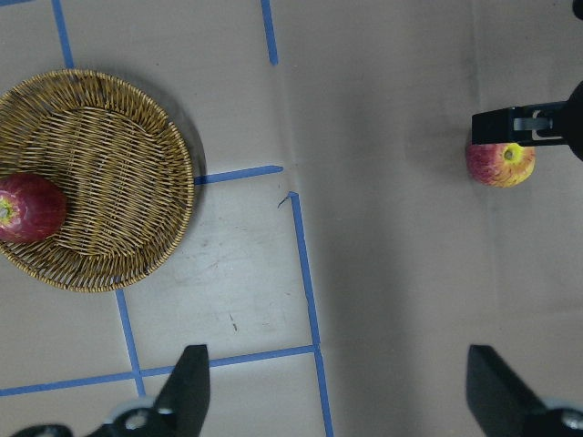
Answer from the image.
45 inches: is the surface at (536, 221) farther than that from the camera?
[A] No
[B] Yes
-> [A]
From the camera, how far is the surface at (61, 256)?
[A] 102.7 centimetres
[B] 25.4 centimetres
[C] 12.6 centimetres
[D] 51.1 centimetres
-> [D]
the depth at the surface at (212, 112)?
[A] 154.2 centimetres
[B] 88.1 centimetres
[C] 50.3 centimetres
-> [C]
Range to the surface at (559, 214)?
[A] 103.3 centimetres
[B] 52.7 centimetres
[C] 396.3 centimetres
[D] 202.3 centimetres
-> [B]
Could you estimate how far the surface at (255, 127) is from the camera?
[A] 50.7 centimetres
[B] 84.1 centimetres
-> [A]
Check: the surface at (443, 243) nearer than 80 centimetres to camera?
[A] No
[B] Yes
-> [B]
